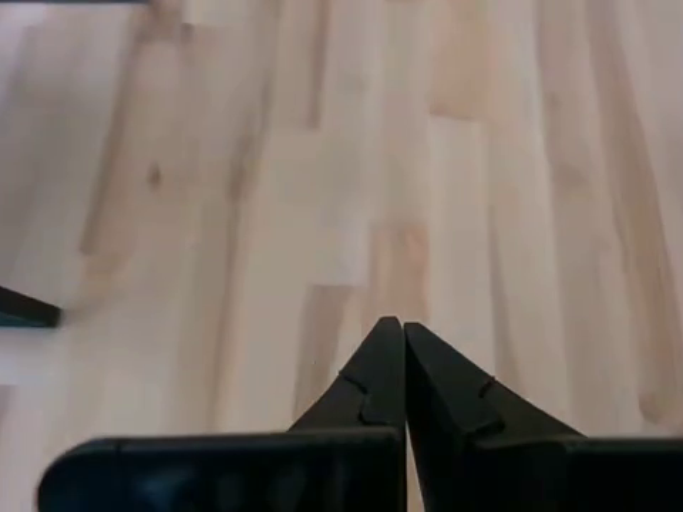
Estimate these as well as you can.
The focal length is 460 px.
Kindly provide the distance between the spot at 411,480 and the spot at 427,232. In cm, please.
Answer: Somewhere around 16.7 cm.
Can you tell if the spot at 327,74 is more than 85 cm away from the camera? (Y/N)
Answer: N
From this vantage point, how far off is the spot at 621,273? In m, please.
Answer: The spot at 621,273 sits about 0.316 m away.
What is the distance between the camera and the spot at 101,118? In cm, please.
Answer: 38.7 cm from the camera.
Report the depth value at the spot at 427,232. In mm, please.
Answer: Roughly 336 mm from the viewpoint.
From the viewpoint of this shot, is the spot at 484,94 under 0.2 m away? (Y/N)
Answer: N
